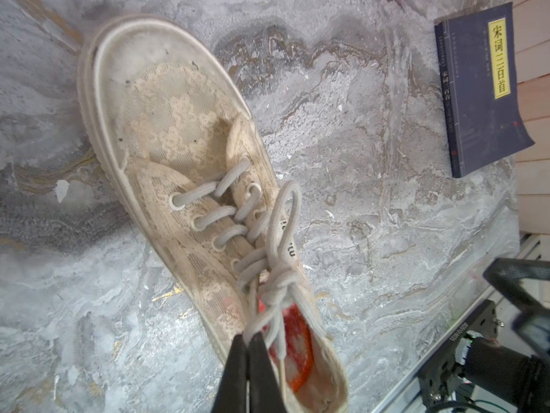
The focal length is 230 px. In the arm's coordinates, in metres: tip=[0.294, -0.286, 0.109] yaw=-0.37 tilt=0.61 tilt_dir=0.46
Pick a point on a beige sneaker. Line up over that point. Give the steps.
Beige sneaker: pixel (176, 142)
Going straight down, the gripper lands at: (220, 307)
Offset right in the picture ≈ -0.018 m
Offset up in the picture ≈ 0.086 m
Picture right, in the arm's axes = (cos(yaw), sin(yaw)) = (cos(-0.37), sin(-0.37)) = (0.932, -0.362)
Picture up, in the arm's axes = (-sin(yaw), cos(yaw)) = (0.362, 0.932)
Move = offset right · picture right + offset up · picture up = -0.018 · (0.932, -0.362) + 0.086 · (0.362, 0.932) = (0.014, 0.087) m
New position = tip + move = (0.294, -0.286) + (0.014, 0.087) = (0.308, -0.199) m
Length of the move = √(0.014² + 0.087²) = 0.088 m
Already lined up (within 0.02 m)? 0.088 ≥ 0.02, so no
